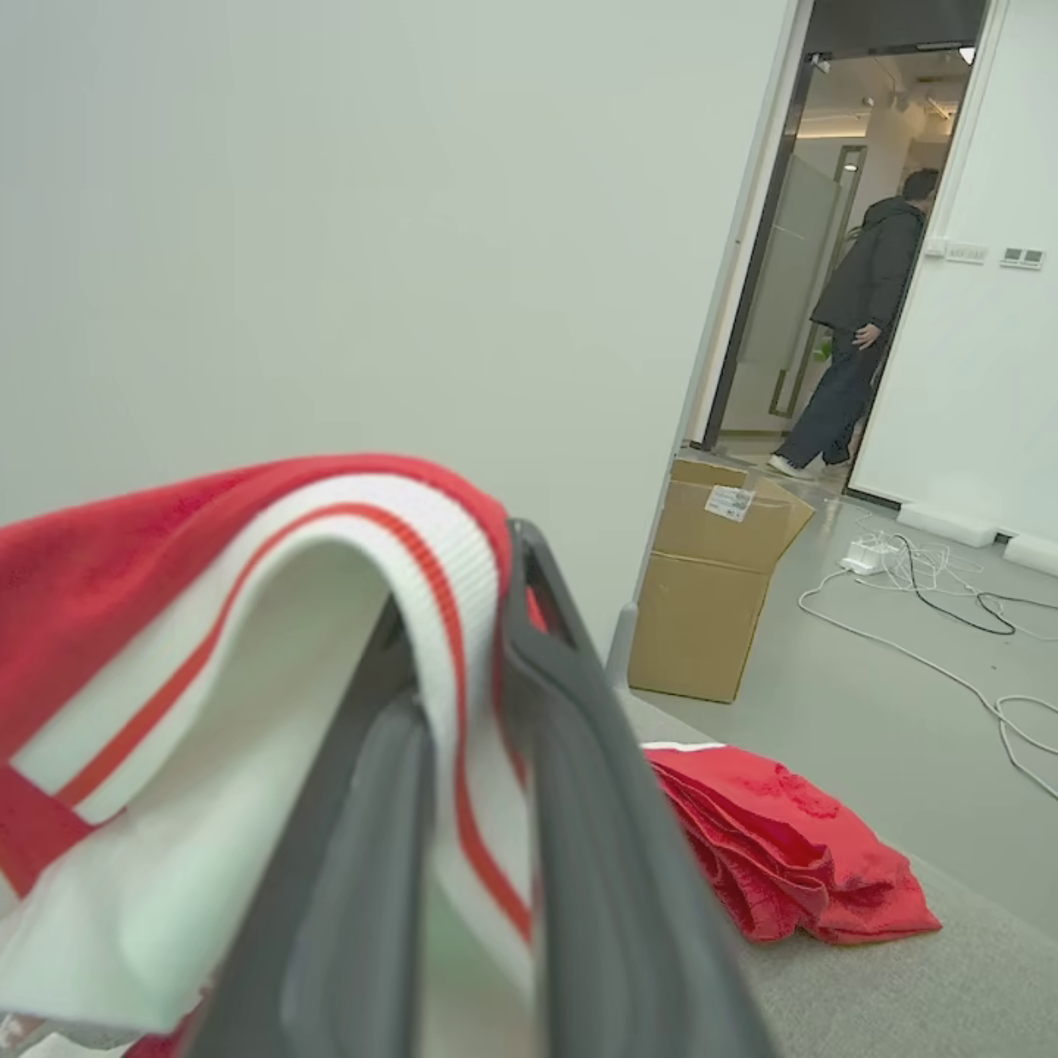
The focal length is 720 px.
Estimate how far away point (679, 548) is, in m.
1.548
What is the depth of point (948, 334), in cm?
340.1
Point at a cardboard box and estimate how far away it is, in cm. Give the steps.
Pixel: (732, 519)
Endpoints: (688, 696), (746, 474)
Size in pixels = sqrt((746 - 688)**2 + (696 - 474)**2) = 229 px
Real size ~ 52.0 cm
Depth = focal length * real size / size in pixels = 720 * 52.0 / 229 = 163.5 cm
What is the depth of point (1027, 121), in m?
3.215
